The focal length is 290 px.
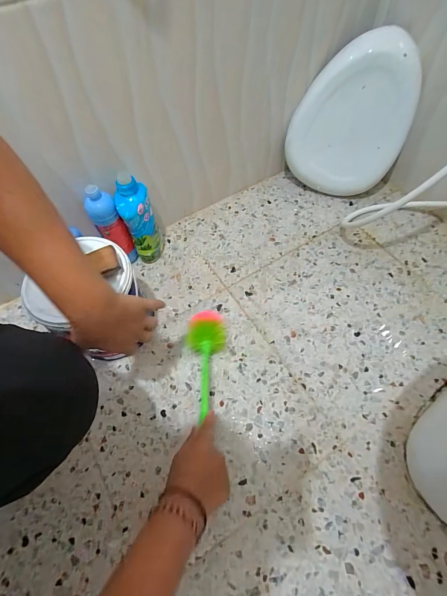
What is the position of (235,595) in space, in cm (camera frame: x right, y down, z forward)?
(1.8, 44.9, 43.6)

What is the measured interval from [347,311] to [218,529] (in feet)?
1.604

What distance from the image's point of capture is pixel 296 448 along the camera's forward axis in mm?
531

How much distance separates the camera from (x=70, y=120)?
0.581 m

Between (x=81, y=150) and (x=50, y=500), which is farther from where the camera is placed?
(x=81, y=150)

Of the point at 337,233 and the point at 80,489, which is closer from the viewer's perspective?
the point at 80,489

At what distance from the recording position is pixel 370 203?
31.54 inches

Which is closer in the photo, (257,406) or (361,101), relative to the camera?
(257,406)

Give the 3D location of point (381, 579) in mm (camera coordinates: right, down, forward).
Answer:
(240, 426, 438)

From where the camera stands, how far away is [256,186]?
2.832 feet

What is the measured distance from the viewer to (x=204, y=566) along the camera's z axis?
1.489 feet

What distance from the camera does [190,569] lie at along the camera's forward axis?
0.452 m

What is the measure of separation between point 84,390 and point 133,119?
60.3cm

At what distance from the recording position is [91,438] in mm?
549

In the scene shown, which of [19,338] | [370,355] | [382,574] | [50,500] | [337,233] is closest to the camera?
[19,338]

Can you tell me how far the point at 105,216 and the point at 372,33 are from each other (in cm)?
66.5

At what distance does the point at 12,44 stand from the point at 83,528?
76.1 centimetres

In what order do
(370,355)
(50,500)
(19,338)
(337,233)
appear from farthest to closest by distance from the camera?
(337,233) → (370,355) → (50,500) → (19,338)

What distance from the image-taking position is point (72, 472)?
52.3 cm

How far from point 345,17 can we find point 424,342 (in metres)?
0.840

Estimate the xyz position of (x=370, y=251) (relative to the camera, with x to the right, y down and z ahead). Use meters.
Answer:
(0.373, -0.117, 0.733)

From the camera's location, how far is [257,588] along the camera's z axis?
0.439 metres

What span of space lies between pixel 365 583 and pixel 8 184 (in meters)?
0.703
